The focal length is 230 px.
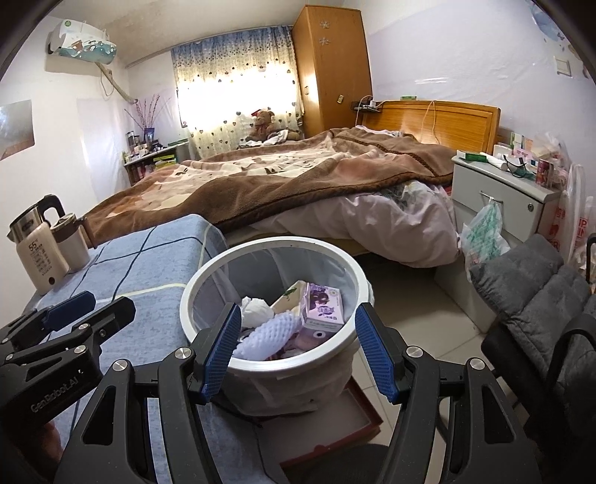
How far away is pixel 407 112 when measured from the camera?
126.0 cm

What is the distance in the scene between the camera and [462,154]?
1.910 ft

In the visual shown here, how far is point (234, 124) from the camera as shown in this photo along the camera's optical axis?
7.824ft

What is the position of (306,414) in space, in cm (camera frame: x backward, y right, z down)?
(-34.9, 1.8, 30.6)

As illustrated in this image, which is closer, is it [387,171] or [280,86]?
[387,171]

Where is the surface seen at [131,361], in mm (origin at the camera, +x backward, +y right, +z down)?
(-190, -190, 127)

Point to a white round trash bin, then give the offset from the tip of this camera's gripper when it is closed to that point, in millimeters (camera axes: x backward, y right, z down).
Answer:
(208, 275), offset (-199, -134, 0)

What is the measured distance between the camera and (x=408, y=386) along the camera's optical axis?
61 mm

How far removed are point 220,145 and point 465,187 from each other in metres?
2.59

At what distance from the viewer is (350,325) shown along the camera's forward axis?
8.59 inches

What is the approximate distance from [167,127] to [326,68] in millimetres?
1960

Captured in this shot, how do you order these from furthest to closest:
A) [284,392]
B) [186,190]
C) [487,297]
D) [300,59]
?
[300,59], [186,190], [487,297], [284,392]

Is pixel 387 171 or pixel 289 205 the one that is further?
pixel 387 171

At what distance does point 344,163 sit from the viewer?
0.91m

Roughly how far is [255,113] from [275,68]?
2.067 feet

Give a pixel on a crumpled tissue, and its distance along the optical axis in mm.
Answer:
(257, 309), 301 mm

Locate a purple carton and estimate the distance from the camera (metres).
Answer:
(323, 306), 0.291 metres

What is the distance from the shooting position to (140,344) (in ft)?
0.70

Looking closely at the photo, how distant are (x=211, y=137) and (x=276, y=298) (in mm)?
2641

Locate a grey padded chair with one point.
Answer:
[540, 297]

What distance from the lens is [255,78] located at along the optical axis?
2128mm
